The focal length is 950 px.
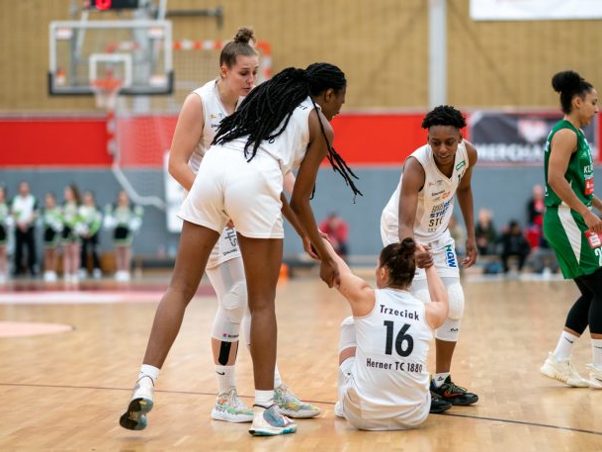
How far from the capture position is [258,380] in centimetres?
440

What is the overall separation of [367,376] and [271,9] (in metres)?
16.9

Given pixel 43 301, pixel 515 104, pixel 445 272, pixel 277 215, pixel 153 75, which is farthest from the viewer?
pixel 515 104

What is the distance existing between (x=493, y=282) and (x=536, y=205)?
316cm

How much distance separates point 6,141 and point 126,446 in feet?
59.1

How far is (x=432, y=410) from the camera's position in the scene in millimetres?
4925

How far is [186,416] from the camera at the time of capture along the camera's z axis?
190 inches

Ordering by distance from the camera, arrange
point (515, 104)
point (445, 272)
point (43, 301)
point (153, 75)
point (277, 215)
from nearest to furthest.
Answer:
point (277, 215) < point (445, 272) < point (43, 301) < point (153, 75) < point (515, 104)

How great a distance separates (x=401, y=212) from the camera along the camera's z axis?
5079 mm

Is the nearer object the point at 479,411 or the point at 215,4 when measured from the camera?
the point at 479,411

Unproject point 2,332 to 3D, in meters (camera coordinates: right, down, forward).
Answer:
(-2.77, 0.99, 8.89)

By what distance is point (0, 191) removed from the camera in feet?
58.6

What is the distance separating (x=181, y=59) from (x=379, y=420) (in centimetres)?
1596

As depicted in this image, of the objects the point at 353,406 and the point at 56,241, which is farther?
the point at 56,241

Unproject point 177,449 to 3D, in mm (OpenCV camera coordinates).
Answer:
(-527, 954, 4070)

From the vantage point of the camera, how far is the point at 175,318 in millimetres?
4389

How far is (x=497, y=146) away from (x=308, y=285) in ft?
20.4

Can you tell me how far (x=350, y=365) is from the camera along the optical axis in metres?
4.68

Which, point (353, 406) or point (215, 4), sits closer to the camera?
point (353, 406)

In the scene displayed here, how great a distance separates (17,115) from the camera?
20981mm

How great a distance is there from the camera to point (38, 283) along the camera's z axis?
56.4 ft

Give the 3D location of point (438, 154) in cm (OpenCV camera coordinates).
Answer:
(74, -38, 506)

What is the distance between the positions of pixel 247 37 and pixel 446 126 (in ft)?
3.77
